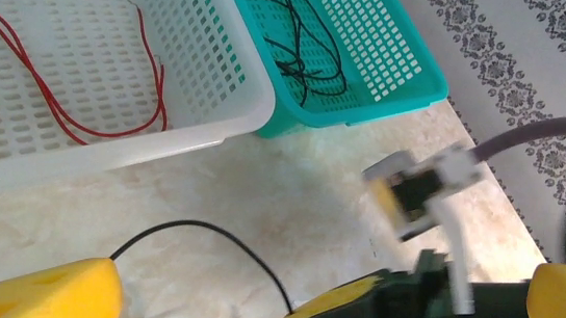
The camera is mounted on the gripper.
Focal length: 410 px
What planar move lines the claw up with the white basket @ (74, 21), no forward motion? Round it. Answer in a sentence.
It needs 9 inches to the left and 0 inches up.

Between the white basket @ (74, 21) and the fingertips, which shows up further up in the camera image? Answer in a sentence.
In the camera image, the white basket @ (74, 21) appears further up.

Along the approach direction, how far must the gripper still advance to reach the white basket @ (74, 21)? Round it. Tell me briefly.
12 inches forward.

